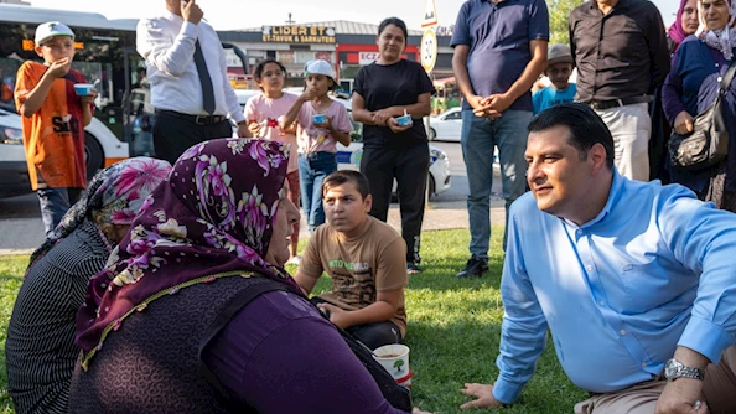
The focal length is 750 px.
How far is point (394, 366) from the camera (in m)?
3.137
